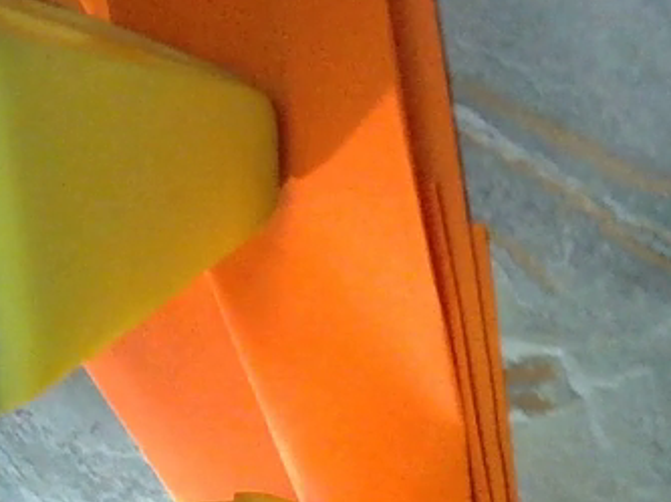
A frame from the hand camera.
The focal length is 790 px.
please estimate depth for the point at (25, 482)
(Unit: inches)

6.1 in.

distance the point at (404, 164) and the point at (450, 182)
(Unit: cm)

0.5 cm.

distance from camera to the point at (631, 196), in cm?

6.9 cm.

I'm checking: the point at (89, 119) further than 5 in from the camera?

No.

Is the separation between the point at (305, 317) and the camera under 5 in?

Yes.

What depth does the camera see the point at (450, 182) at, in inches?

3.1 in.

